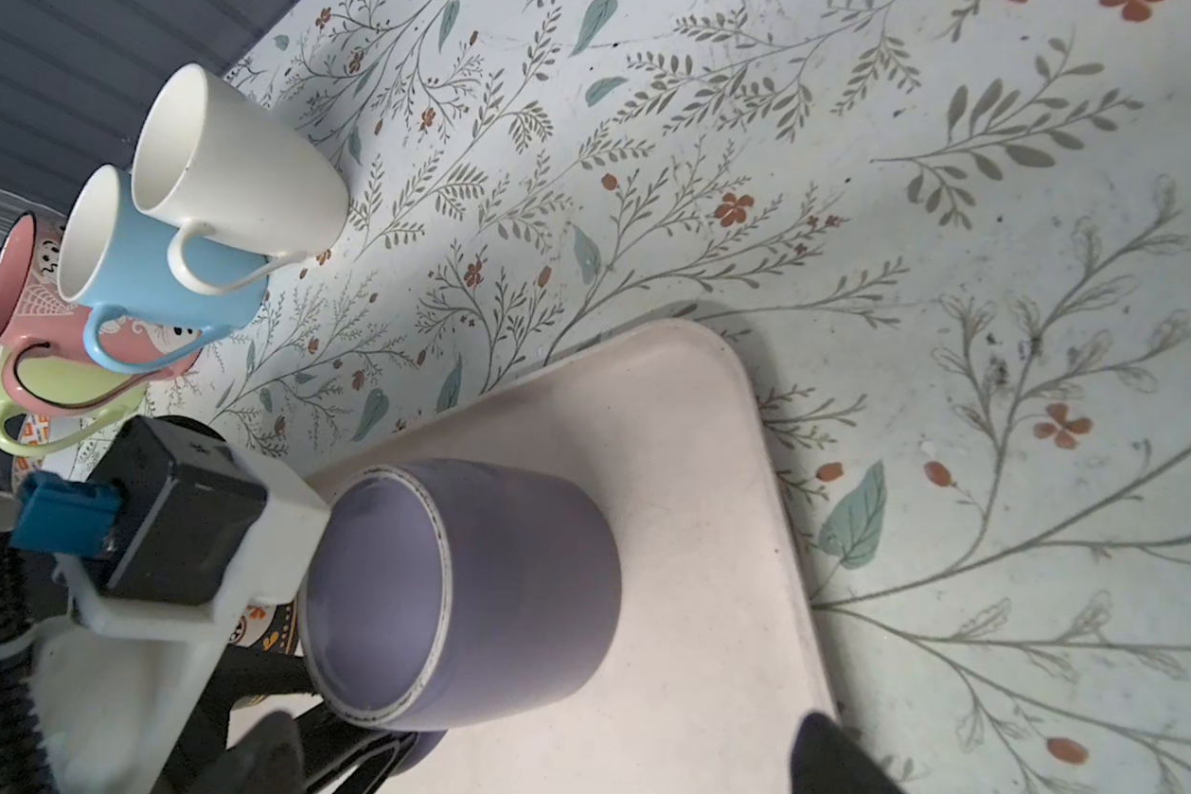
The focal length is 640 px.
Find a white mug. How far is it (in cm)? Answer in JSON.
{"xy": [228, 174], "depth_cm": 34.3}
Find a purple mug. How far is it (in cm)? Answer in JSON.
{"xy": [461, 592], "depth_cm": 18.3}
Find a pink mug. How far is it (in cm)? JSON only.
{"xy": [32, 320], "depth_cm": 41.0}
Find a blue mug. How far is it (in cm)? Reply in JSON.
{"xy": [115, 276], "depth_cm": 37.8}
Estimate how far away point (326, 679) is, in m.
0.20
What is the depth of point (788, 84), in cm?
25.0
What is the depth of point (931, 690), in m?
0.18
